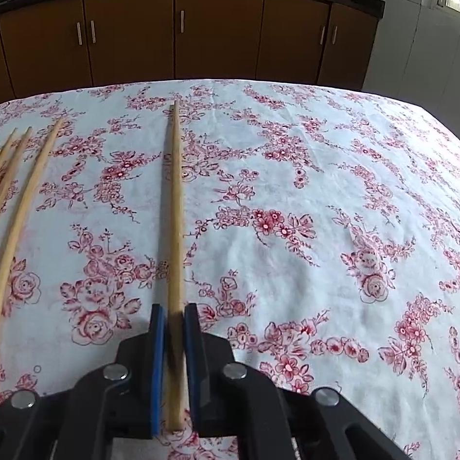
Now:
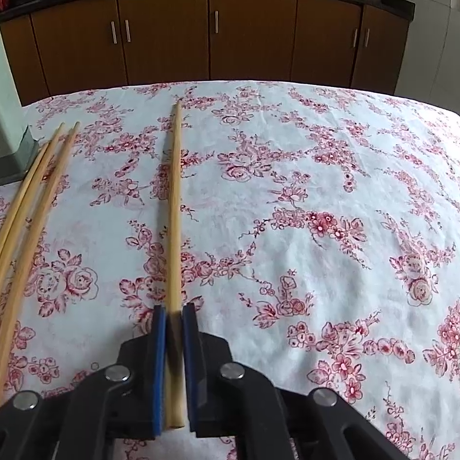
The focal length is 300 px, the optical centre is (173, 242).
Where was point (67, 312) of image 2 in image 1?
[12, 316]
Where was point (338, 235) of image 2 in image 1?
[285, 233]
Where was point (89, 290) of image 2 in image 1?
[32, 294]
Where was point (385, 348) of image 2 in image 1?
[335, 348]
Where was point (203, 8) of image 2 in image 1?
[168, 8]
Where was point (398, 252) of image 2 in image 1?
[351, 248]
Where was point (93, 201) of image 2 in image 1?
[39, 205]
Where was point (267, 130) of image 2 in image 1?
[217, 128]
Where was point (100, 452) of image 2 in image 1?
on the gripper
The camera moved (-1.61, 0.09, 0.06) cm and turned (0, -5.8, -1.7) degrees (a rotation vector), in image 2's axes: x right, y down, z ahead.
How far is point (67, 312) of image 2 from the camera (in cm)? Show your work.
Match in image 1: (12, 316)
Lens distortion: too large to triangulate
Depth by eye ≈ 13.6 cm
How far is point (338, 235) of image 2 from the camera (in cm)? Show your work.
Match in image 1: (285, 233)
Lens distortion: too large to triangulate
Depth by eye ≈ 15.7 cm
